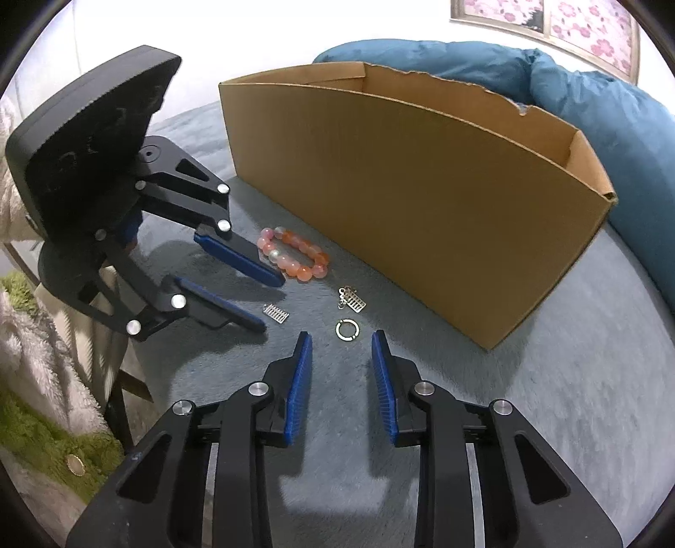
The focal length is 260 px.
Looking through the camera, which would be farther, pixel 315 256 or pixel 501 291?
pixel 315 256

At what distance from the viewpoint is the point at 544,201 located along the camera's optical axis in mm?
69

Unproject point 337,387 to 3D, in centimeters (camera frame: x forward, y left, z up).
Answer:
(13.0, 0.5, -5.9)

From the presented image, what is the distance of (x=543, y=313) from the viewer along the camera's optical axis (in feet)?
0.511

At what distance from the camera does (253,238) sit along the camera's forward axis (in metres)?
0.202

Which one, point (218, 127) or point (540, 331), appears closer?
point (540, 331)

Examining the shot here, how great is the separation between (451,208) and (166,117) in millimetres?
1480

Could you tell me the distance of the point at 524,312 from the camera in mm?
105

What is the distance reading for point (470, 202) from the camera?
0.095 m

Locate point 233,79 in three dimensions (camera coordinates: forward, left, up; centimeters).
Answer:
(18.1, 11.1, 19.0)

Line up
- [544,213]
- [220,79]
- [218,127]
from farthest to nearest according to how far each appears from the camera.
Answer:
[220,79] → [218,127] → [544,213]

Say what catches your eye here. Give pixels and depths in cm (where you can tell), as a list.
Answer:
- pale fleecy cloth (25, 337)
- gold ring (347, 330)
- long cardboard box (422, 211): 11.7 cm
- blue duvet (591, 106)
- small silver comb-shaped charm (276, 313): 15.7 cm
- green rug (42, 443)

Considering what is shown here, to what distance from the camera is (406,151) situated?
3.98 inches

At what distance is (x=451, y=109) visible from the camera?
24.7 centimetres

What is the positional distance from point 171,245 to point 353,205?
6.72 inches

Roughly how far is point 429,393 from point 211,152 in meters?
0.428

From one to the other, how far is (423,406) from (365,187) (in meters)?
0.109

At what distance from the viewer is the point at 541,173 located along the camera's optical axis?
0.064 metres
